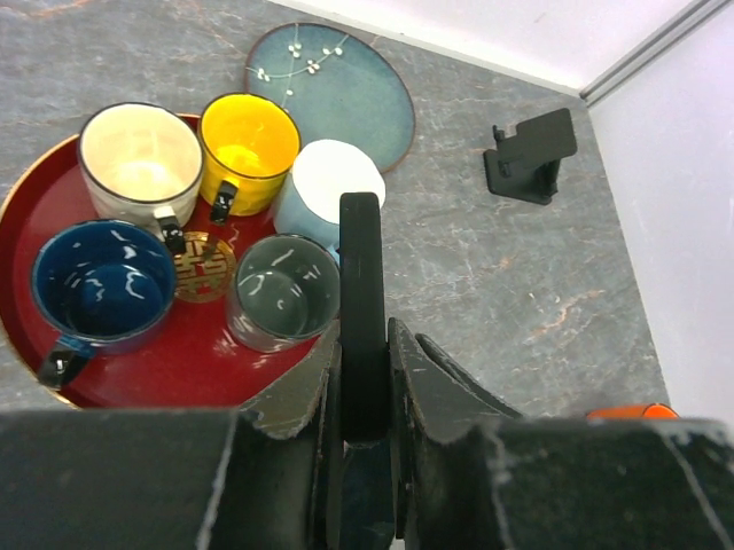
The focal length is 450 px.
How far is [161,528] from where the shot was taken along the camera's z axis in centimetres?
2.9

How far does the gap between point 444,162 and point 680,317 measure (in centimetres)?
44.1

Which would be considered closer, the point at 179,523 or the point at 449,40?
the point at 179,523

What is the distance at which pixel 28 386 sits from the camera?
1.117ft

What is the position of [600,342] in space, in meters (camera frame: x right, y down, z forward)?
(0.319, 0.091, 0.628)

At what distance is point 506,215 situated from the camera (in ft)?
2.049

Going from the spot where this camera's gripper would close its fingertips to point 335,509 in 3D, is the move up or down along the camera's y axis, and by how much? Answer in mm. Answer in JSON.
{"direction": "down", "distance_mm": 29}

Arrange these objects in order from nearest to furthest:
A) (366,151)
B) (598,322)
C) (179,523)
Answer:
(179,523) → (366,151) → (598,322)

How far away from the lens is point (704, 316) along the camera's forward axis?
2.141 feet

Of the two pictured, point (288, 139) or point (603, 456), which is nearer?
point (603, 456)

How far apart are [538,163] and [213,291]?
41.5 centimetres

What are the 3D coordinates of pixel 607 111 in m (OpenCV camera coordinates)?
(0.428, -0.303, 0.815)

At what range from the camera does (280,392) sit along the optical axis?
0.089 m

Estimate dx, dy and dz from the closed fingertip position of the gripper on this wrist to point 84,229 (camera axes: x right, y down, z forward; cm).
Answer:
(-20.2, -5.2, 16.3)

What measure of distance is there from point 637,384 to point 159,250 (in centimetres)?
63.7

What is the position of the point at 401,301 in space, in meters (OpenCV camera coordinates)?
(0.032, 0.028, 0.508)

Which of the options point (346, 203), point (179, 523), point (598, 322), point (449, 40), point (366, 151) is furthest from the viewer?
point (449, 40)

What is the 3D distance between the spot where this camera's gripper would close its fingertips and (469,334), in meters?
0.405

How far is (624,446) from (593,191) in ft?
2.603

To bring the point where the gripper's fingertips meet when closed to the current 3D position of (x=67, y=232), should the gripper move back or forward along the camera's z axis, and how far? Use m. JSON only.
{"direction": "forward", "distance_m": 0.155}

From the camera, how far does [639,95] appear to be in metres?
0.761

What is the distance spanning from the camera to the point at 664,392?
25.76 inches

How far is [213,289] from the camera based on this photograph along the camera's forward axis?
419mm

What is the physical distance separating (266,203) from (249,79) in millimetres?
153

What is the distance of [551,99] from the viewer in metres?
0.763

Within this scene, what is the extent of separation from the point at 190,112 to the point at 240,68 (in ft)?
0.295

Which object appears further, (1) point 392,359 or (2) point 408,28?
(2) point 408,28
